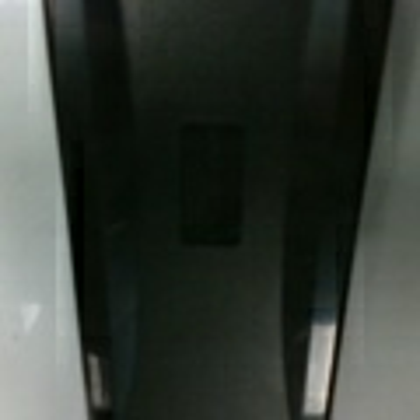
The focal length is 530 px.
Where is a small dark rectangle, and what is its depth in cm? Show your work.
Position in the image: (211, 155)
Edge pixels: (211, 124), (211, 243)
Span in pixels = 243 - 124 = 119 px
Real span ~ 2.0 cm
Distance = focal length * real span / span in pixels = 530 * 2.0 / 119 = 8.9 cm
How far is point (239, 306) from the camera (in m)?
0.093
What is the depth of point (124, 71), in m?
0.077
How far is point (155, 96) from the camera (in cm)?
7.8
